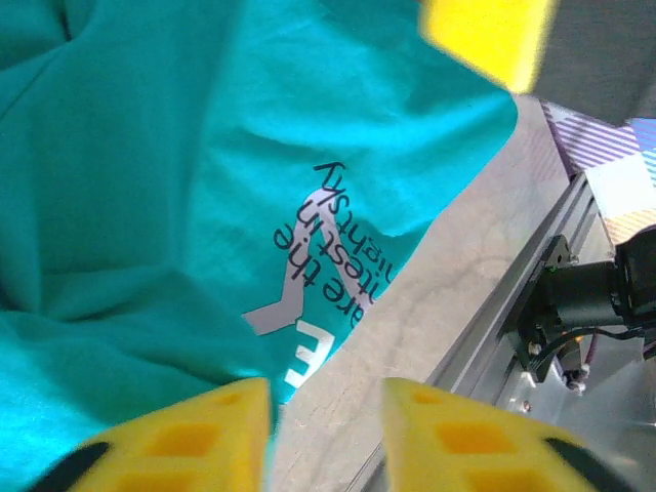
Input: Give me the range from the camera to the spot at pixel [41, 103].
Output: Maybe 14.3 centimetres.
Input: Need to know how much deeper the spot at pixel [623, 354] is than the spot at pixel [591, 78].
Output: Just about 46.2 centimetres.
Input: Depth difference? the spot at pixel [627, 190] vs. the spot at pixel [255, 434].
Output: 53.6 centimetres.
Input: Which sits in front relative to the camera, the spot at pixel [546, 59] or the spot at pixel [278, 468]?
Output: That would be the spot at pixel [546, 59].
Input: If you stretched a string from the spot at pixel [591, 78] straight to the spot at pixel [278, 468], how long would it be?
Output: The distance is about 19.4 centimetres.
